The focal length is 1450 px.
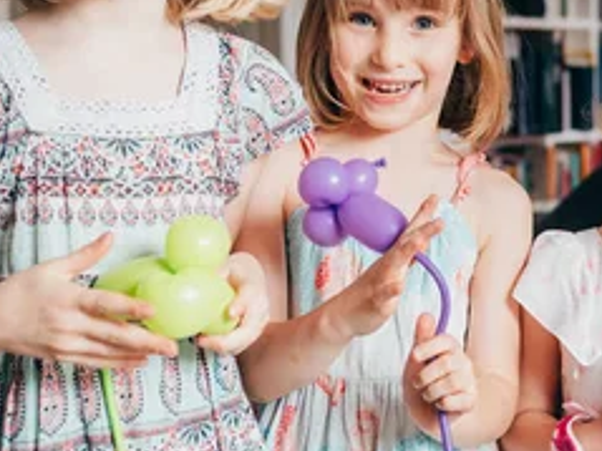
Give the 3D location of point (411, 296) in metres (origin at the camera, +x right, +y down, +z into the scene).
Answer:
(0.11, 0.07, 1.42)

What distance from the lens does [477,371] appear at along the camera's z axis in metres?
1.42

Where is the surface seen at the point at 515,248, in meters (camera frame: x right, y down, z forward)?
(0.22, 0.02, 1.46)

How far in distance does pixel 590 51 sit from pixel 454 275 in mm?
4149

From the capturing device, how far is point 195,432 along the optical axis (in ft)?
3.72

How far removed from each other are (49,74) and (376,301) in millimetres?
307

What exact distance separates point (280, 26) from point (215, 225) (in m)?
3.71

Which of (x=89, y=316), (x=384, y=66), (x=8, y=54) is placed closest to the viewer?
(x=89, y=316)

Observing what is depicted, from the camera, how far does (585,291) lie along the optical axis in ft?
4.85

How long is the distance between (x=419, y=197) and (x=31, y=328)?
57 centimetres

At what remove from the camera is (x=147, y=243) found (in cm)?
111

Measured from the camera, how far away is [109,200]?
1105 millimetres

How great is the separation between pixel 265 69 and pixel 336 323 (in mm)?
238

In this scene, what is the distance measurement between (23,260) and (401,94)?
18.7 inches

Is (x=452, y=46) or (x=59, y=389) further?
(x=452, y=46)

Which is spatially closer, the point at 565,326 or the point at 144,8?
the point at 144,8

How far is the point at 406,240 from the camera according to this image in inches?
43.3

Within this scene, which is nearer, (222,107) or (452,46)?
(222,107)

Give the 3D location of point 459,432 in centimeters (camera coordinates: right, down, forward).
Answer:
(15, 19, 135)

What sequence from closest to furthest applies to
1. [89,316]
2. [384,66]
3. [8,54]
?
[89,316] < [8,54] < [384,66]

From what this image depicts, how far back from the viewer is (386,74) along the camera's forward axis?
1412 mm

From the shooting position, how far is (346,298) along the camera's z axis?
1.15m

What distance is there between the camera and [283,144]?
1.26 m
